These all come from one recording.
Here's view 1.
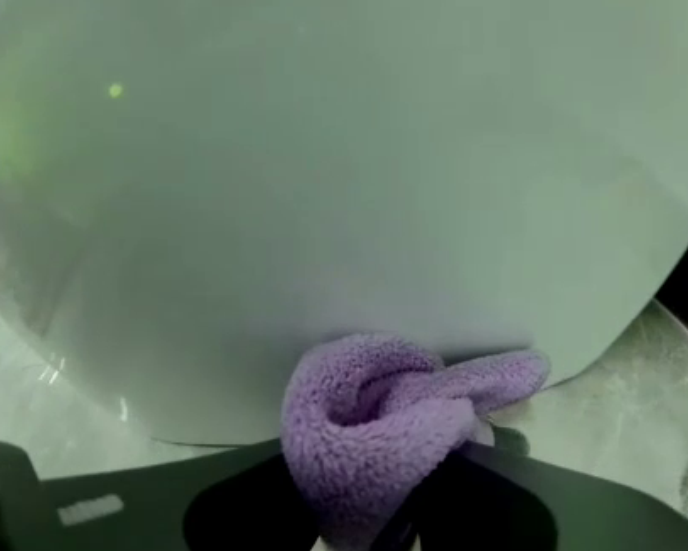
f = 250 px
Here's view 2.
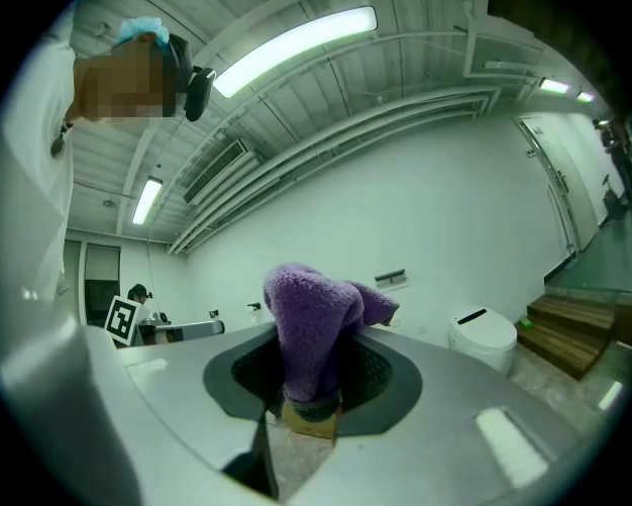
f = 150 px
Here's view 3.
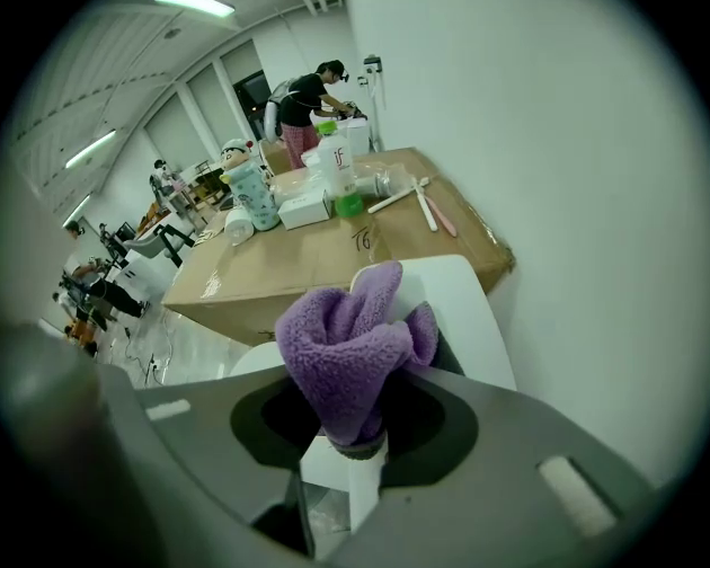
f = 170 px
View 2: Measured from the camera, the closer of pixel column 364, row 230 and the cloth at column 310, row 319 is the cloth at column 310, row 319.
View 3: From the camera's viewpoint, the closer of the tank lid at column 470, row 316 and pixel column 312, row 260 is the tank lid at column 470, row 316.
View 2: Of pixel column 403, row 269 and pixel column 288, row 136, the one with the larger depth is pixel column 288, row 136.
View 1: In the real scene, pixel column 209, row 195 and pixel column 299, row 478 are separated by 89 mm, point to point.
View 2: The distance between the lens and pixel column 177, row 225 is 2534 mm.
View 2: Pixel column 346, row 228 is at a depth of 1671 mm.
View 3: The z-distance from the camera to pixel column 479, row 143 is 215 mm.
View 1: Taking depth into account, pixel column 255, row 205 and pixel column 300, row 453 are 73 mm apart.
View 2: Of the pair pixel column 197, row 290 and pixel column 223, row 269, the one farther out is pixel column 197, row 290.
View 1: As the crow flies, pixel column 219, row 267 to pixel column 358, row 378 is 59 mm.
